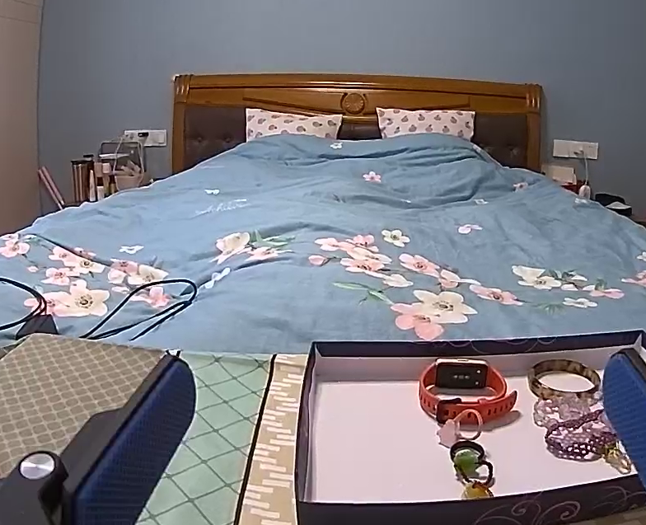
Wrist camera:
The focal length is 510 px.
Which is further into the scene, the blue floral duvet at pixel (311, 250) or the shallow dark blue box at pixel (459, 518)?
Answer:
the blue floral duvet
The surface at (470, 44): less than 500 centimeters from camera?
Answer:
yes
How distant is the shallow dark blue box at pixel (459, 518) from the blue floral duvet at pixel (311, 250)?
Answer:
~66.0 centimeters
